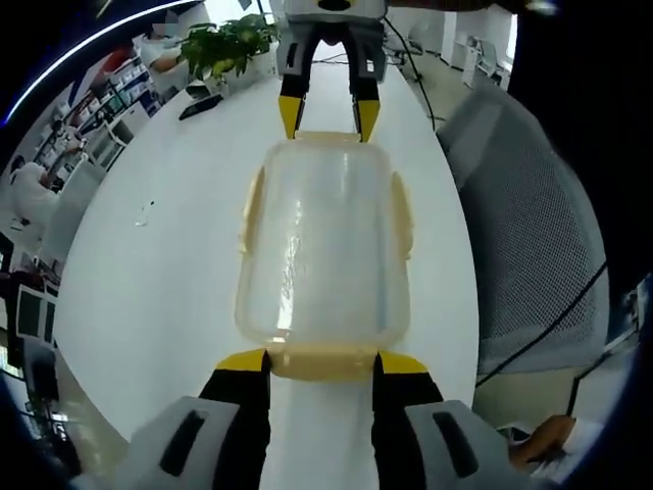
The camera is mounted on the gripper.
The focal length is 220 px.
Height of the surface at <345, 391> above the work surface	0.0 cm
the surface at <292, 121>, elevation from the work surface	13.9 cm
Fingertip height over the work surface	10.4 cm
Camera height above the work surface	23.7 cm
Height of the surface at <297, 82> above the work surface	17.1 cm
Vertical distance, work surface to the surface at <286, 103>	15.5 cm
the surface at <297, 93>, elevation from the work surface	16.2 cm
